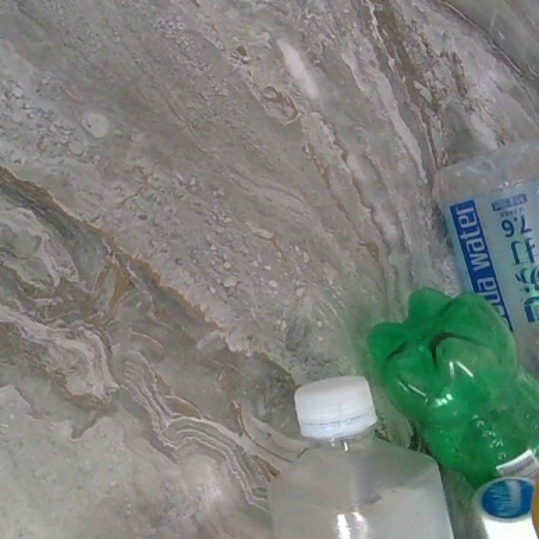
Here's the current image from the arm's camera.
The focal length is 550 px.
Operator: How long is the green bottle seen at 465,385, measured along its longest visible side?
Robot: around 0.083 m
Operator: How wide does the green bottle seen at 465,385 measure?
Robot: around 0.056 m
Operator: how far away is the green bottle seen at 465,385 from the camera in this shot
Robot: around 0.227 m
